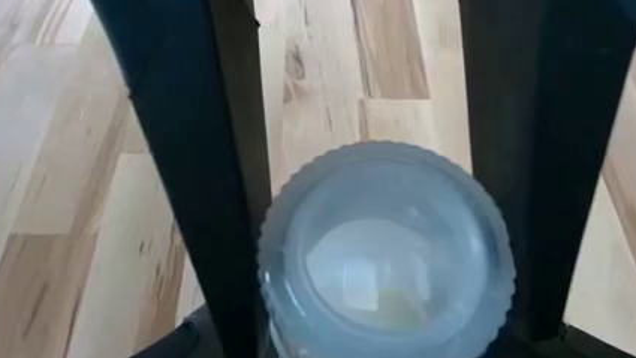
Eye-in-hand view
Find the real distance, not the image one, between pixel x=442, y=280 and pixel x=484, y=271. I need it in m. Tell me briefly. Straight-line distance, pixel x=442, y=280 to pixel x=484, y=271: 0.006 m.
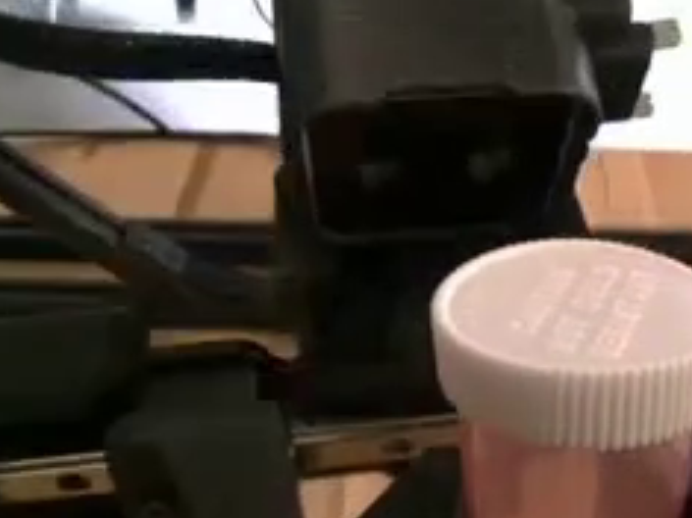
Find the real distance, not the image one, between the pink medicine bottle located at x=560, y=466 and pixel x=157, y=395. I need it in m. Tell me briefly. Straight-line distance, the pink medicine bottle located at x=560, y=466 to pixel x=157, y=395: 0.094 m.
